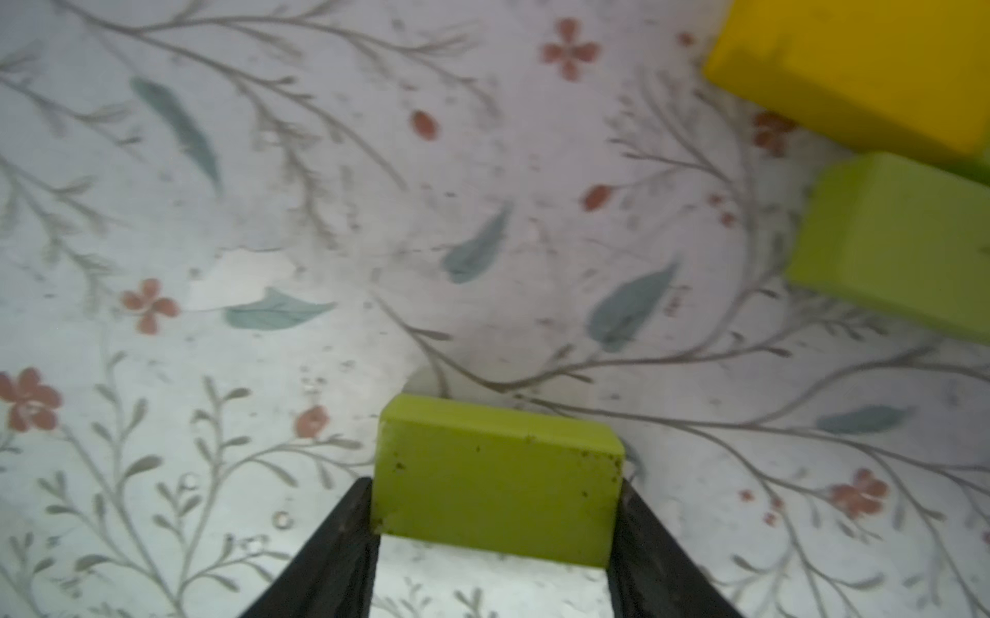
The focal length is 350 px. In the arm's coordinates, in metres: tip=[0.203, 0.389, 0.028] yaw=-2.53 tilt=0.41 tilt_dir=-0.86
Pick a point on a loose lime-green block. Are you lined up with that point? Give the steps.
Loose lime-green block: at (498, 481)
Going straight down, the gripper lands at: (492, 500)
Gap right in the picture ≈ 0.001 m
Gap up in the picture ≈ 0.010 m
Picture right, in the arm's axes = (cos(yaw), sin(yaw)) = (cos(-2.53), sin(-2.53)) = (-0.819, -0.574)
Picture up, in the arm's axes = (-sin(yaw), cos(yaw)) = (0.574, -0.819)
Move = gap right * picture right + gap up * picture up = 0.001 * (-0.819, -0.574) + 0.010 * (0.574, -0.819) = (0.005, -0.009) m
Goal = tip + move = (0.203, 0.389) + (0.005, -0.009) = (0.208, 0.380) m
Distance to move = sqrt(0.005^2 + (-0.009)^2) = 0.010 m
Lined up (within 0.02 m)? 0.010 < 0.02, so yes
